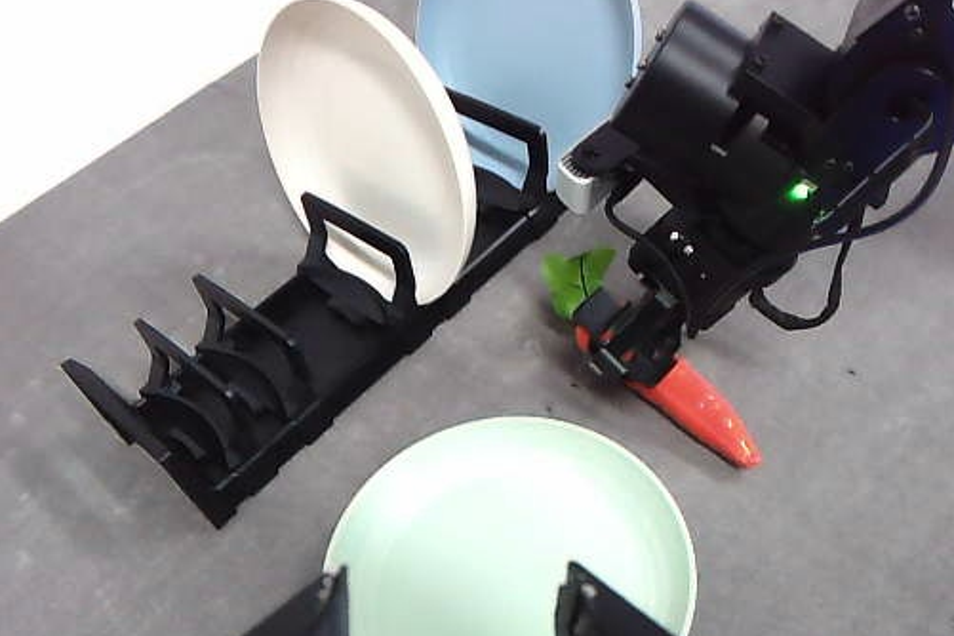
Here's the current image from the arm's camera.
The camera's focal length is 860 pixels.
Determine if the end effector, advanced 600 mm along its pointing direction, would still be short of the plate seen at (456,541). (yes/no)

no

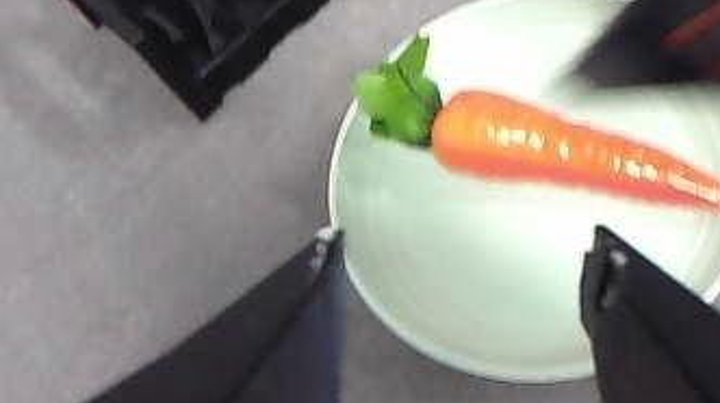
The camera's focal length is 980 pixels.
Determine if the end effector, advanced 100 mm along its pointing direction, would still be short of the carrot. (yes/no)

yes

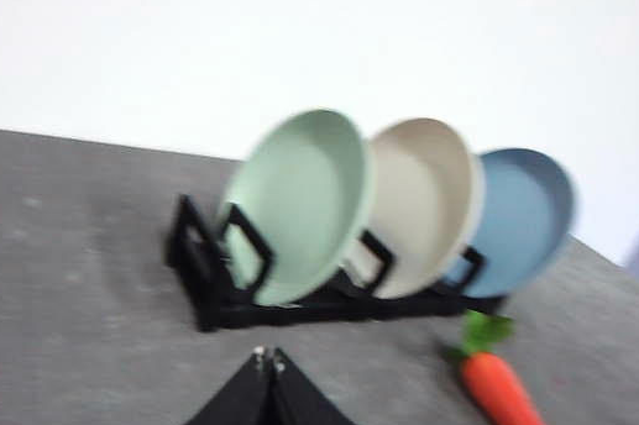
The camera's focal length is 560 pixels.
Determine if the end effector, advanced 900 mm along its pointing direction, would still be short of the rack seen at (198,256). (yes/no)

no

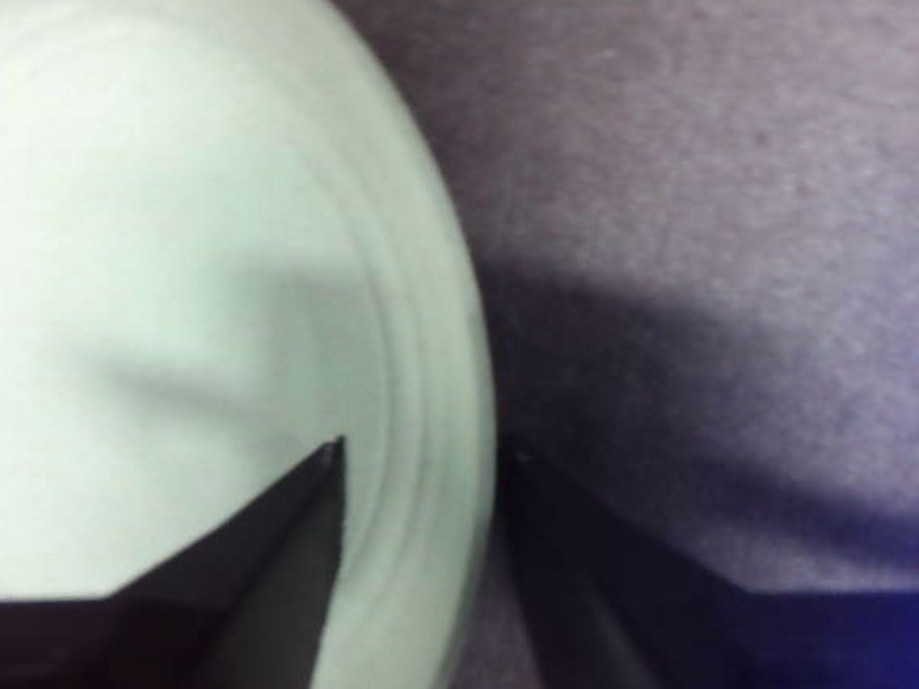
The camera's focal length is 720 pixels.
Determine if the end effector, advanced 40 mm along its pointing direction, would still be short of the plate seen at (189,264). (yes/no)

no

